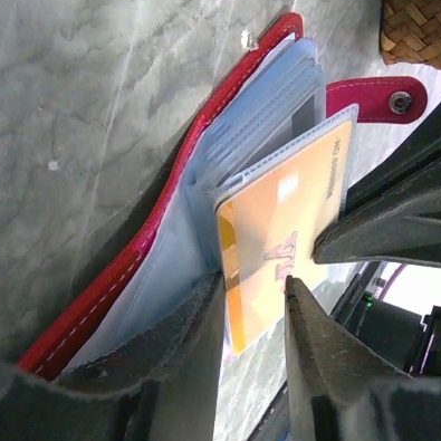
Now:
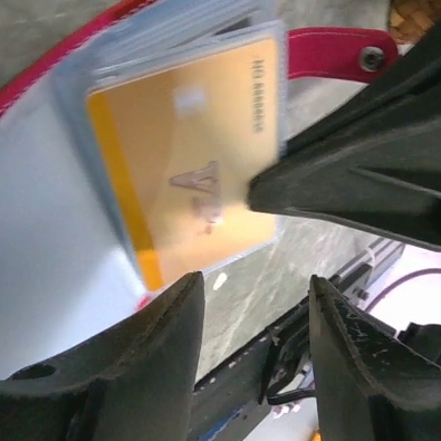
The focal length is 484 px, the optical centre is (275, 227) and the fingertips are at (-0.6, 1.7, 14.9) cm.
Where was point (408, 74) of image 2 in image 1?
out of view
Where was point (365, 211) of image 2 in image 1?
[413, 247]
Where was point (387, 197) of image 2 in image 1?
[435, 234]
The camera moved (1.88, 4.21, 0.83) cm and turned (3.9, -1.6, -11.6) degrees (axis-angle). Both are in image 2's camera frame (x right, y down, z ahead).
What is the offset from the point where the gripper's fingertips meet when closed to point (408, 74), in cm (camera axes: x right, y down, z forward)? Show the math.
Match in image 1: out of view, so can't triangulate
Estimated depth ≈ 15.7 cm
Right of the camera = (x - centre x) · depth / focal length = (408 - 275) · 15.7 / 484 = 4.3 cm
Down from the camera = (y - centre y) · depth / focal length = (74 - 227) · 15.7 / 484 = -5.0 cm
Offset = (right, down, depth) - fingertips = (4.3, -5.0, 15.7) - (-0.6, 1.7, 14.9) = (4.9, -6.7, 0.8) cm
Between the fingers? no
